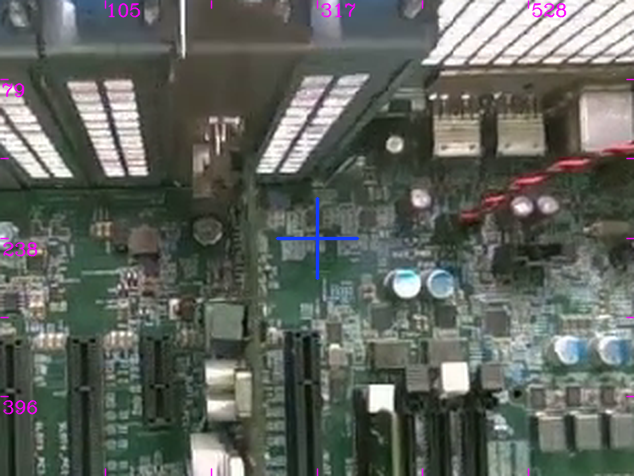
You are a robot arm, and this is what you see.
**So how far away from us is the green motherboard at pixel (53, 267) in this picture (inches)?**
Roughly 8.7 inches.

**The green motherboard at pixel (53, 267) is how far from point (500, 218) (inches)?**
Roughly 5.1 inches.

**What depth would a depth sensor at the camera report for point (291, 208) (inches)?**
Roughly 9.3 inches.

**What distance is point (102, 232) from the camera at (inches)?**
Roughly 8.9 inches.

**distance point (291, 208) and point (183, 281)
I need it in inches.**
Roughly 1.5 inches.

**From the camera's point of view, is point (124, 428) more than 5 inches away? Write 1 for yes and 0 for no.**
1

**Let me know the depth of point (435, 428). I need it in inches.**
Roughly 9.1 inches.

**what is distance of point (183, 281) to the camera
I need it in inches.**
Roughly 8.9 inches.

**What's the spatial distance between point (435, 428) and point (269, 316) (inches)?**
Roughly 2.2 inches.

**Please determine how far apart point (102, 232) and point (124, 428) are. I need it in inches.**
Roughly 2.2 inches.

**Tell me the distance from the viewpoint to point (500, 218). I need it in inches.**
Roughly 9.6 inches.

